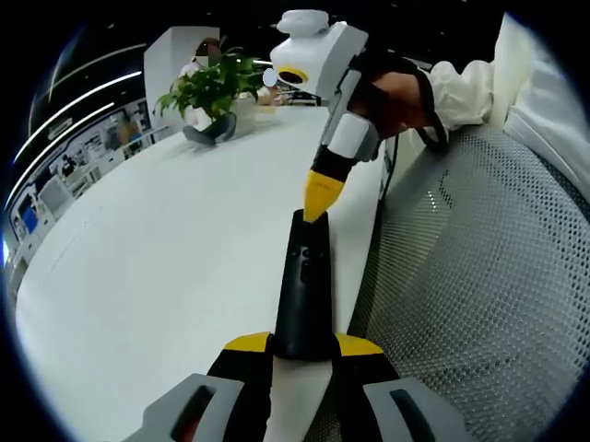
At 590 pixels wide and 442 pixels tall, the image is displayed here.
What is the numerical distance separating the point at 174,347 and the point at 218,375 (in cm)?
8.3

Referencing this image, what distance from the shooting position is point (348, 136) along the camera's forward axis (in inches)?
4.83

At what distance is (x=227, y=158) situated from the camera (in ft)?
1.24

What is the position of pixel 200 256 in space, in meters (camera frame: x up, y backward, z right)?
(-0.020, -0.175, -0.105)

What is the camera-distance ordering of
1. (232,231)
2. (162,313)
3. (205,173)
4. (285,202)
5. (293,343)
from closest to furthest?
(293,343)
(162,313)
(232,231)
(285,202)
(205,173)

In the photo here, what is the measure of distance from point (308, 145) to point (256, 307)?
1.297 feet

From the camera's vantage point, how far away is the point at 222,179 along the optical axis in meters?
0.30

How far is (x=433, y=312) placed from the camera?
0.10 meters

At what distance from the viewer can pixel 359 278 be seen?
15.7cm

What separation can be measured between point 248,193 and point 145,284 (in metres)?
0.18

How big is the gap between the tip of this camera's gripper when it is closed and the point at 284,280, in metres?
0.03

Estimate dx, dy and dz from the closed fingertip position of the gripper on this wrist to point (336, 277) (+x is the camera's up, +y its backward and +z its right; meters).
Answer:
(0.016, -0.034, 0.029)

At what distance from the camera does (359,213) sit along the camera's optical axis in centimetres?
22.4

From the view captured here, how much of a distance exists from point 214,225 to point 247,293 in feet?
0.34

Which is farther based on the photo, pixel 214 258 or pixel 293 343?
pixel 214 258

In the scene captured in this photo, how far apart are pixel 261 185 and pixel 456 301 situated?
0.27 metres

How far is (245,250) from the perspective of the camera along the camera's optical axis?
0.594 ft

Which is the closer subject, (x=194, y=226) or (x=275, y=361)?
(x=275, y=361)

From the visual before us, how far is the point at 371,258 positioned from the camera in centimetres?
19.3

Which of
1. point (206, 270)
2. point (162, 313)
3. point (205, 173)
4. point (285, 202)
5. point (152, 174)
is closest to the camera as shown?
point (162, 313)

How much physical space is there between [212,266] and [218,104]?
0.55 m

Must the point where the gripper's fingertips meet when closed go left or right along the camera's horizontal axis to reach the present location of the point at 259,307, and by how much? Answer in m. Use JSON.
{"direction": "left", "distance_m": 0.032}

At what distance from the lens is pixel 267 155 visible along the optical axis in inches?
14.76

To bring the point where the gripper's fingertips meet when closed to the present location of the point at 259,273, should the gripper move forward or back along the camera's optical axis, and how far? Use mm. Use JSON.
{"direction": "forward", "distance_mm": 38}

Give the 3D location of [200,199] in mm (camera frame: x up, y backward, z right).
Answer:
(55, -256, -154)

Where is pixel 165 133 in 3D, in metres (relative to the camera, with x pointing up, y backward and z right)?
(1.505, -2.010, -2.042)

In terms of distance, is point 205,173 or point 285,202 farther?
point 205,173
